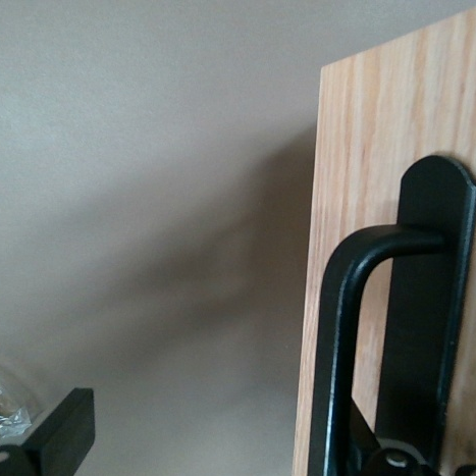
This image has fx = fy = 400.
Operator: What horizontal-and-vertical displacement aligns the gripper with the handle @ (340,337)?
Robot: 4.2 centimeters to the right and 3.5 centimeters up.
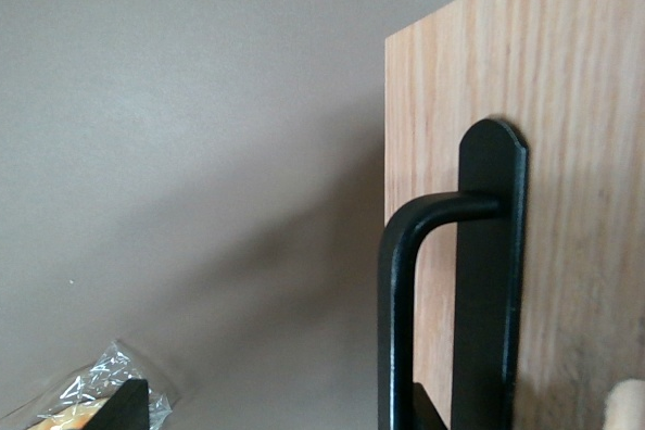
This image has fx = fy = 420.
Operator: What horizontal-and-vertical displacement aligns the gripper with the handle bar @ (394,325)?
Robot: 3.9 centimeters to the right and 3.1 centimeters up.
